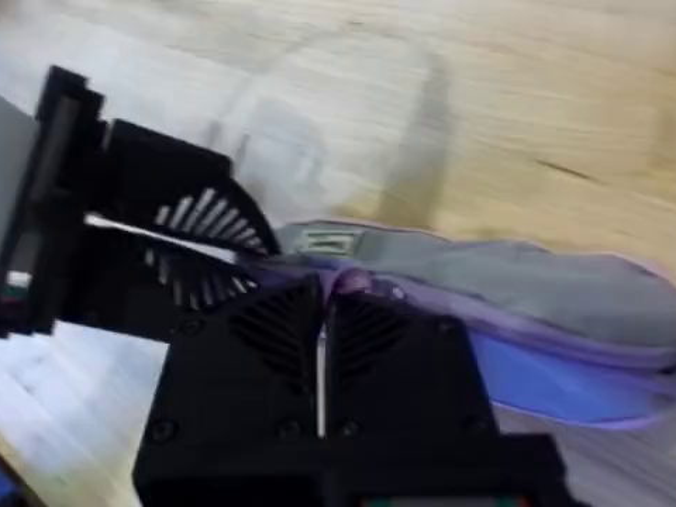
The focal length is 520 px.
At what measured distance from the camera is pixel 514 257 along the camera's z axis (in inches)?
9.19

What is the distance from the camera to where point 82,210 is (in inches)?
7.48

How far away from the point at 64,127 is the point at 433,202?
0.21m

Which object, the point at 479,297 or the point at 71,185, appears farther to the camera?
the point at 479,297

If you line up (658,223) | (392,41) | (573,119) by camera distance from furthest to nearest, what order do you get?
1. (392,41)
2. (573,119)
3. (658,223)

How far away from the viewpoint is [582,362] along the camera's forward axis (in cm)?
19.7

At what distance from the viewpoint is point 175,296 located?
0.22m

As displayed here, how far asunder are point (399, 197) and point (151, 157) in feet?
0.54

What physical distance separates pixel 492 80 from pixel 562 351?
186mm

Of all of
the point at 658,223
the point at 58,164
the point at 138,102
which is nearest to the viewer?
the point at 58,164

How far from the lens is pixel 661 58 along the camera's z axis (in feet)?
0.93

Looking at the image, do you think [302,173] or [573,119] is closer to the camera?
[573,119]

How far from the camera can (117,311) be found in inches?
8.23

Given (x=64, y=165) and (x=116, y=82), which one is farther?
(x=116, y=82)

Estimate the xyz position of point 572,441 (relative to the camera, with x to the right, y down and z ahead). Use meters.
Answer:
(0.119, 0.095, 0.268)

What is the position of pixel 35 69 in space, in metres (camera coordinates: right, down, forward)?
(-0.305, -0.186, 0.503)

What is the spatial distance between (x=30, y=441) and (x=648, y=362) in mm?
453

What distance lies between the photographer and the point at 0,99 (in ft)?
0.52

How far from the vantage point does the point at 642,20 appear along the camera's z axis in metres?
0.29

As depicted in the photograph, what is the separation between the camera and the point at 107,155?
201 millimetres

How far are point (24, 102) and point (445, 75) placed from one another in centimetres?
42.3

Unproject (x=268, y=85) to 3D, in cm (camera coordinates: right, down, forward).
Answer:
(-5.3, -12.7, 38.4)

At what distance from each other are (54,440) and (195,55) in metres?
0.34
